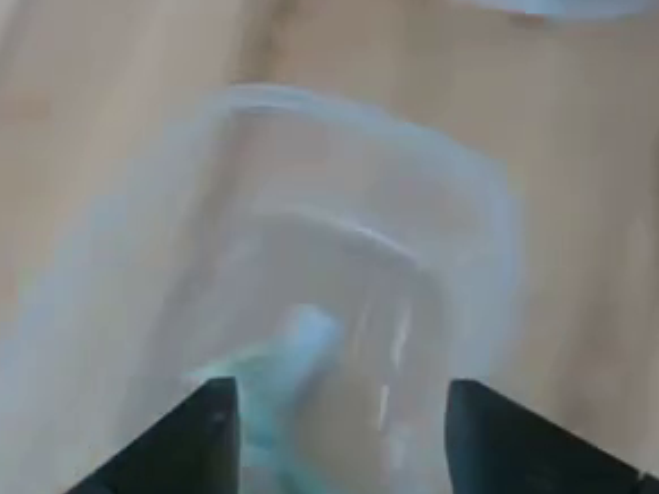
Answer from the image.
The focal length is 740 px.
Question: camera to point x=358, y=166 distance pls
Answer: The depth is 21.7 centimeters.

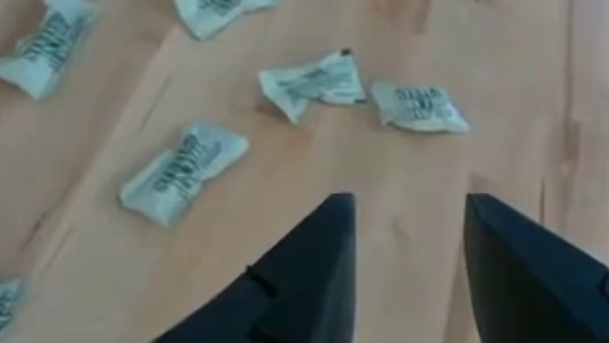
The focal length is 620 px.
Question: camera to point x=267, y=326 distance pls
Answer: The depth is 6.5 centimeters.

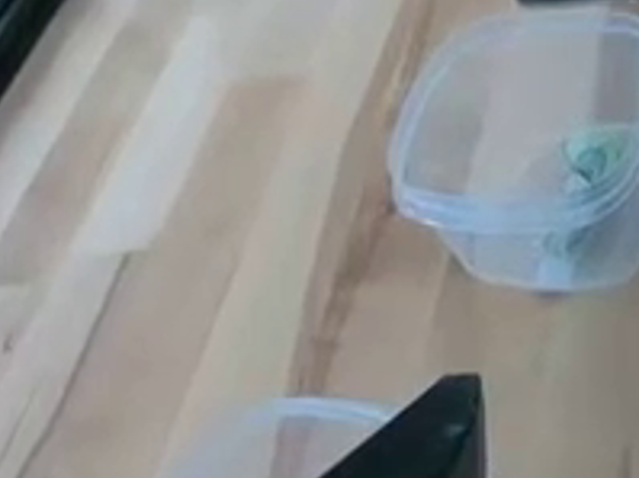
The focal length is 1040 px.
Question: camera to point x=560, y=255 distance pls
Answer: The depth is 31.6 centimeters.

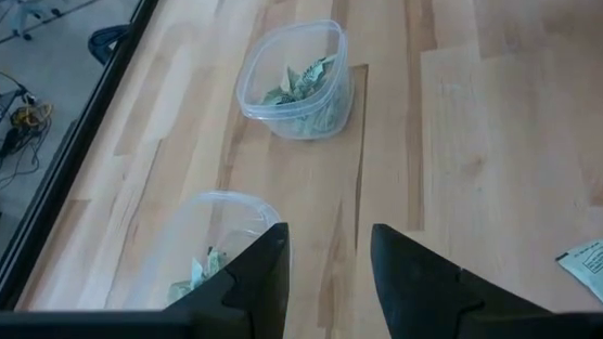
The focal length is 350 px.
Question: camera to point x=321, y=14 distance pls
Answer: The depth is 37.1 centimeters.

